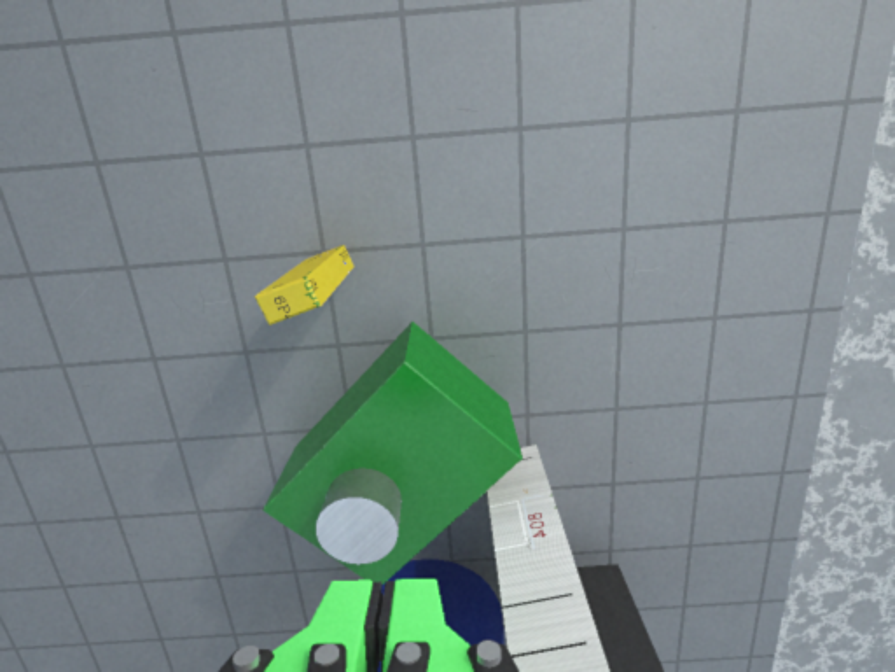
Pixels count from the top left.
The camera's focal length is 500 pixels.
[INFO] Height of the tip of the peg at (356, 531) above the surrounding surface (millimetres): 16 mm
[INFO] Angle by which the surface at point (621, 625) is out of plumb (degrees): 0 degrees
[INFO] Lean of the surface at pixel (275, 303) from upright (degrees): 89 degrees
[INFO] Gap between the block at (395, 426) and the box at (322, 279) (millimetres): 32 mm
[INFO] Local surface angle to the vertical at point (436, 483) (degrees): 90 degrees
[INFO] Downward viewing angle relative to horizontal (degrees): 71 degrees
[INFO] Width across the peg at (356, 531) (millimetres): 27 mm
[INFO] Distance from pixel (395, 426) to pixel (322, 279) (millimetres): 55 mm
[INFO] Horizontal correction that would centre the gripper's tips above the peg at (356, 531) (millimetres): 22 mm
